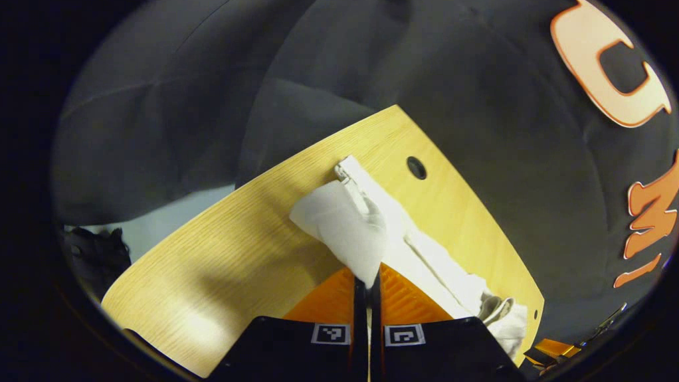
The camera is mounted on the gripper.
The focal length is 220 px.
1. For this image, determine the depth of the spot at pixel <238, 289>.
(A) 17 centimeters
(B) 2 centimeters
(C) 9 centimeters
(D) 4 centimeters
A
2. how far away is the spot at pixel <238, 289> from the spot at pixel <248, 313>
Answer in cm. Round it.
3 centimeters
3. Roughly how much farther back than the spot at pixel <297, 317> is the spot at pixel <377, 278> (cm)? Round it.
4 centimeters
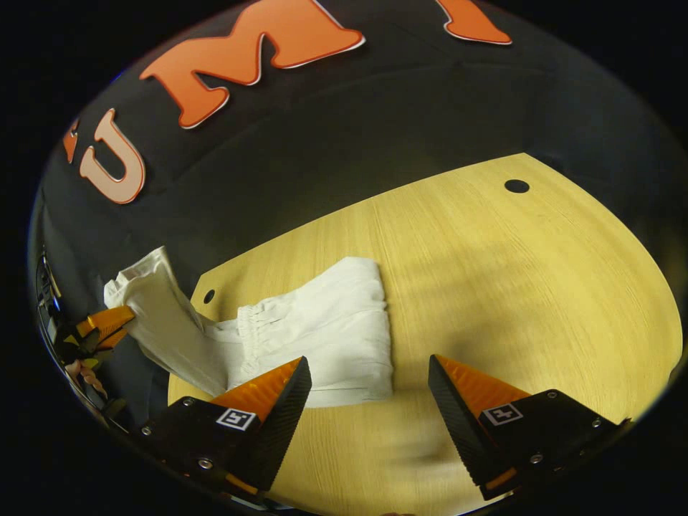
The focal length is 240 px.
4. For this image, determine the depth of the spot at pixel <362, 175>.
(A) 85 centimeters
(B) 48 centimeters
B
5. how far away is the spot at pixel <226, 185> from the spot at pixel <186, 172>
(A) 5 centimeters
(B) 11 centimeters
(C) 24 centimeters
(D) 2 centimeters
B
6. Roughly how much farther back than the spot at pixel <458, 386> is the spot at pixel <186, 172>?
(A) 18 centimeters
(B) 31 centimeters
B
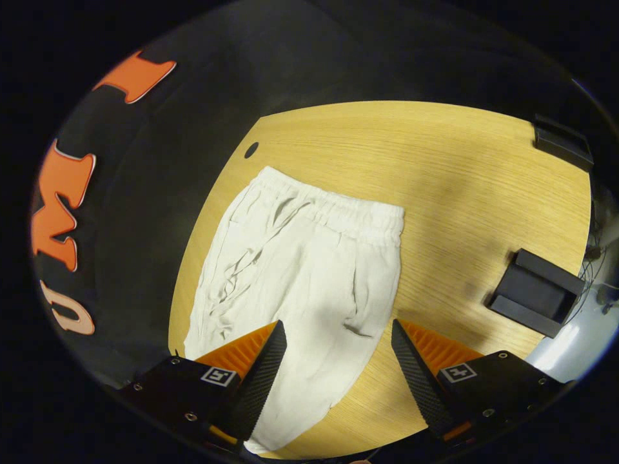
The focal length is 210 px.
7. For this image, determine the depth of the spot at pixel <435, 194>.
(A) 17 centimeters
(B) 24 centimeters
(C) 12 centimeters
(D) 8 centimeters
A
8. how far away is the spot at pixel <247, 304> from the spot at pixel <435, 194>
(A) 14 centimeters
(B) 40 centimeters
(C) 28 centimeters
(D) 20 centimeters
C
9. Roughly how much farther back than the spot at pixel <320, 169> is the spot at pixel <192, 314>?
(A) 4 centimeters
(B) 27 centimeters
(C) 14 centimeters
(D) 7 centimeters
C
